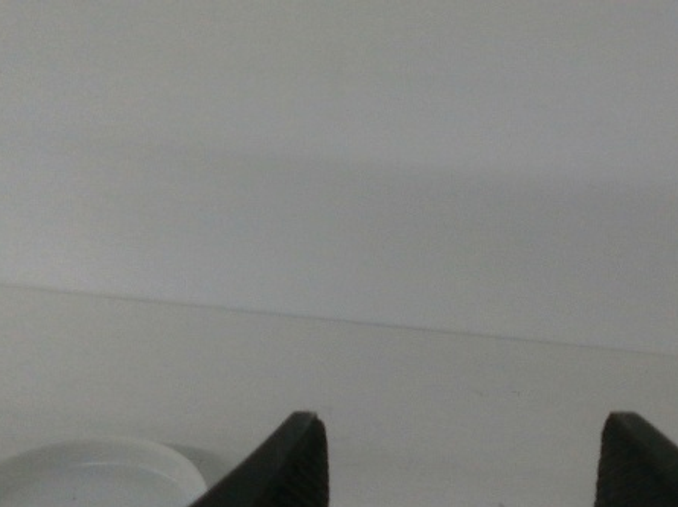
After a 0.4 m push forward along its pointing axis, is the end effector still shy of the white bowl at 81,486?
1. Yes
2. No
Answer: 2
State the lateral offset of the white bowl at 81,486 with respect to the gripper tips.
1. 0.248 m right
2. 0.248 m left
Answer: 2
In the hand cam, gripper up or down to aim squarely at the white bowl at 81,486?
1. up
2. down
Answer: 2
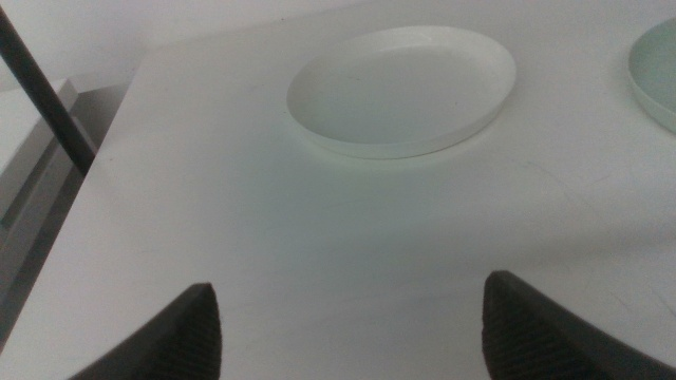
After a 0.2 m push forward along its pointing axis, is the end effector still shy of the dark pole at 43,95?
1. No
2. Yes
Answer: 2
State the lateral offset of the mint bowl at 658,73 with respect to the gripper tips.
1. 0.244 m left
2. 0.244 m right
Answer: 2
In the hand cam, gripper up or down to aim squarely at the mint bowl at 658,73?
1. down
2. up
Answer: 2
